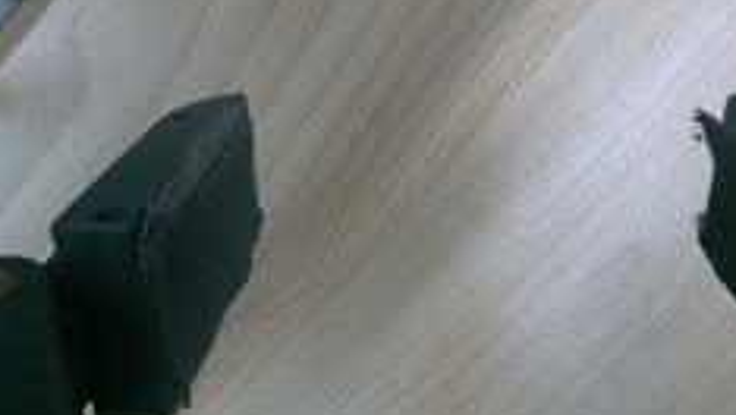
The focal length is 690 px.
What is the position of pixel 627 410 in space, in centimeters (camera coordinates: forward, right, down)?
(16.4, 6.3, 4.9)

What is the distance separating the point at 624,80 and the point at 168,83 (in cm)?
10.6

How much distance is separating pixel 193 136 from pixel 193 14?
73mm

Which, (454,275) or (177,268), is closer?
(177,268)

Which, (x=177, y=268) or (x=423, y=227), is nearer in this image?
(x=177, y=268)

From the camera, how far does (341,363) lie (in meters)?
0.163

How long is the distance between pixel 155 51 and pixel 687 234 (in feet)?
0.433

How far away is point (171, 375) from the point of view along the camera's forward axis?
8.1cm

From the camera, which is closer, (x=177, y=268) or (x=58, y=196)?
(x=177, y=268)

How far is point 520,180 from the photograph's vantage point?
0.522ft

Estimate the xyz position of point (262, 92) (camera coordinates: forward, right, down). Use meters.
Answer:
(0.158, -0.024, -0.026)

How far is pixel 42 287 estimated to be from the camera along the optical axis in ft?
0.243

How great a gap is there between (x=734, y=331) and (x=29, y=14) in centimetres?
18.1

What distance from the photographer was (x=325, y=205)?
160 mm

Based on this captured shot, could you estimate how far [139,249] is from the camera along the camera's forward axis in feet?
0.246

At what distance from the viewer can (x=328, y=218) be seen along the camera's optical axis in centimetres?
16.0

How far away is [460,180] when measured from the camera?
159 millimetres

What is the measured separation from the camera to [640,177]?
0.159 metres

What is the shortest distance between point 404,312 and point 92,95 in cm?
8.6

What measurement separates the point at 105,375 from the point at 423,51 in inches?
4.03

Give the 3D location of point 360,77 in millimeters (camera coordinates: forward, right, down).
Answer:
(157, -1, -30)
